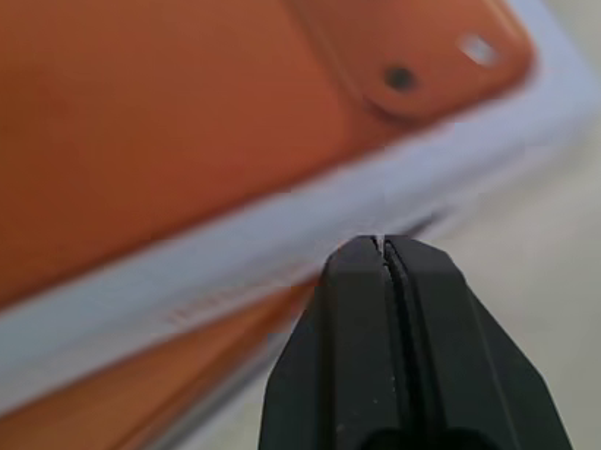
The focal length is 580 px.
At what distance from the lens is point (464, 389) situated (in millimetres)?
61

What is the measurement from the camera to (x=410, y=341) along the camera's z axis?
0.223ft

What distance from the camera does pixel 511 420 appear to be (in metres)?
0.06

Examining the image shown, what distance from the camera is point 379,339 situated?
0.218 ft

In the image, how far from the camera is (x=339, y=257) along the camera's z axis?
3.26 inches

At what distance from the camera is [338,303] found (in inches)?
2.83

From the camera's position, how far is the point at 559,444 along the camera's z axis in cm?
5.9

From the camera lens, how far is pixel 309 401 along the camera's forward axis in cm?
6.3

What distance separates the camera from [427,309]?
0.230 feet

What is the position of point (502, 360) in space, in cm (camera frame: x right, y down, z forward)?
(2.4, 1.6, 6.7)

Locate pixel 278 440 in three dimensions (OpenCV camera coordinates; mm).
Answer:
(-2, 23, 61)
